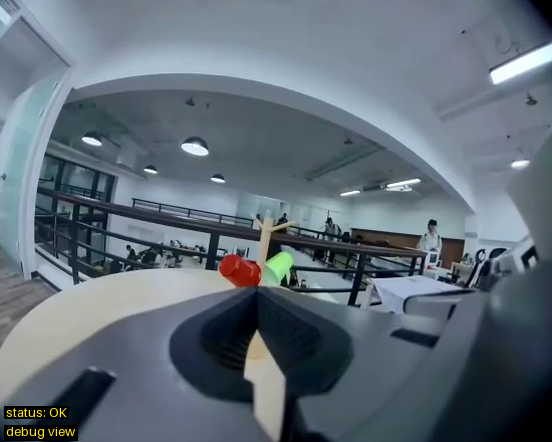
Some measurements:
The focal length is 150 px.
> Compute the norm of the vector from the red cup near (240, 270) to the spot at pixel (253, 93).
51.0 inches
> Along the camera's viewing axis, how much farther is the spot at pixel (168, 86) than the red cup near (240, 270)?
19.7 inches
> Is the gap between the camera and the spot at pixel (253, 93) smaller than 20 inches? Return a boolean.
false
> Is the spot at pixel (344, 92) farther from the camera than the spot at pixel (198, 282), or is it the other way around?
the spot at pixel (344, 92)
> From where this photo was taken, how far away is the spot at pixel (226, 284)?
24.6 inches
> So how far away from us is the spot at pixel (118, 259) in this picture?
29.3 inches
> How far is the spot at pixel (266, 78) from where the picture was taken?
33.7 inches
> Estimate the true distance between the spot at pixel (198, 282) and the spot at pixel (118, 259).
32.3 inches
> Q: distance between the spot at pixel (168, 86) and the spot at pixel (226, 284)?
61.2 inches
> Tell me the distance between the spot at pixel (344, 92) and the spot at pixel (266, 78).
27.7 inches
